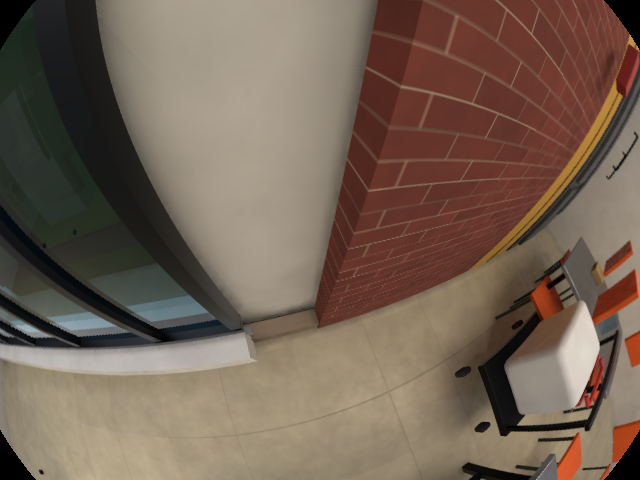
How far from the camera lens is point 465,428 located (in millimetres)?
965

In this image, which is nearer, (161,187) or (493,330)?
(161,187)

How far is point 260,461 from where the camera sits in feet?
2.75

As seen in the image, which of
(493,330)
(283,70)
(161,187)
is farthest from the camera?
(493,330)

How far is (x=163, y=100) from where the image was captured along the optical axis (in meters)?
0.27

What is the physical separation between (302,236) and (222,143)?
42.2 cm

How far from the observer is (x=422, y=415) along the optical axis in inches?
41.81

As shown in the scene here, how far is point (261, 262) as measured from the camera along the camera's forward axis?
2.624 ft

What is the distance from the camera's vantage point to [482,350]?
4.346 feet

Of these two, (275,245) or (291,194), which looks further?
(275,245)

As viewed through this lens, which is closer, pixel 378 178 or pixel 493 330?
pixel 378 178

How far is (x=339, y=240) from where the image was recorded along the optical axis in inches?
25.34

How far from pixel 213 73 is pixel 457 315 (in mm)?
1985

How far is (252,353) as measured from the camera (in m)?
1.08

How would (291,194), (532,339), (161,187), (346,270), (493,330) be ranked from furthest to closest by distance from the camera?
1. (493,330)
2. (532,339)
3. (346,270)
4. (291,194)
5. (161,187)

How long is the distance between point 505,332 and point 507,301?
33.3 cm

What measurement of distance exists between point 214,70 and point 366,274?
757 mm

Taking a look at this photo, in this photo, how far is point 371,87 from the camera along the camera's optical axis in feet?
1.02

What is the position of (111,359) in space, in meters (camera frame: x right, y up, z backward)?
(-1.257, -0.721, -0.790)

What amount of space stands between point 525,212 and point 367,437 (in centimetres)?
174.9

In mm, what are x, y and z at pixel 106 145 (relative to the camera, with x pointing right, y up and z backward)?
(-300, 133, -192)

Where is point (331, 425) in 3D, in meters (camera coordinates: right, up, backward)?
(0.069, -1.119, -1.029)

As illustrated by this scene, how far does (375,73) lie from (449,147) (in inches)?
8.32
